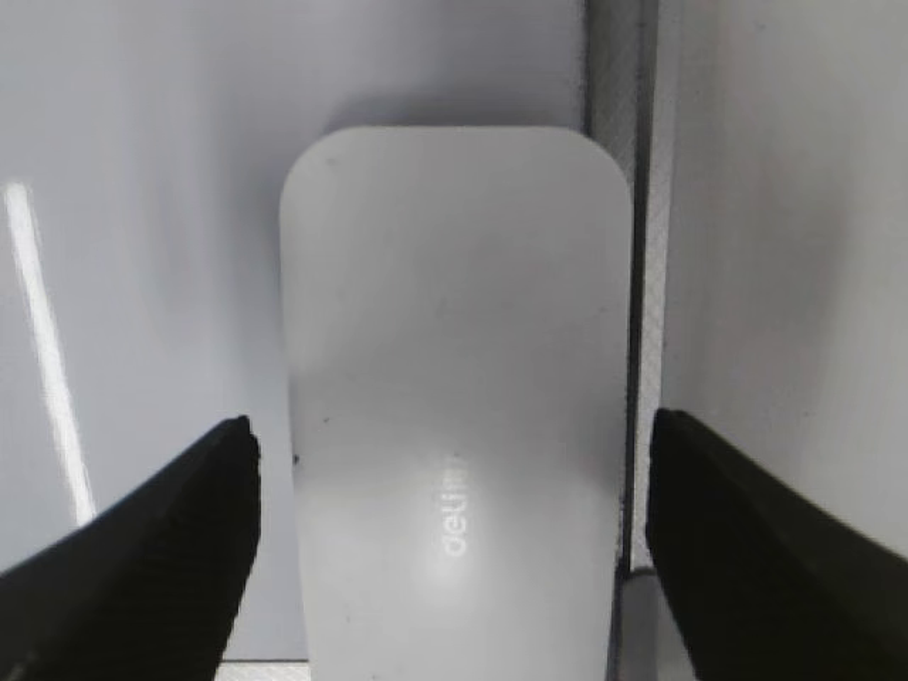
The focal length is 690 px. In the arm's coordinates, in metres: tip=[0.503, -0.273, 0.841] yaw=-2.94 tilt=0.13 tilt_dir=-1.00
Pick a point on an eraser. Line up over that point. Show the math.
Eraser: at (456, 382)
Going straight down, the gripper lands at: (452, 426)
Gap right in the picture ~ 0.001 m
Gap up in the picture ~ 0.009 m
Picture right, in the arm's axes = (cos(yaw), sin(yaw)) = (cos(-2.94), sin(-2.94)) = (-0.980, -0.200)
Picture up, in the arm's axes = (-sin(yaw), cos(yaw)) = (0.200, -0.980)
Move = gap right * picture right + gap up * picture up = 0.001 * (-0.980, -0.200) + 0.009 * (0.200, -0.980) = (0.001, -0.009) m
Target = tip + move = (0.503, -0.273) + (0.001, -0.009) = (0.504, -0.282) m
Distance to move = sqrt(0.001**2 + (-0.009)**2) = 0.009 m
Lined up already (within 0.02 m)? 0.009 < 0.02, so yes
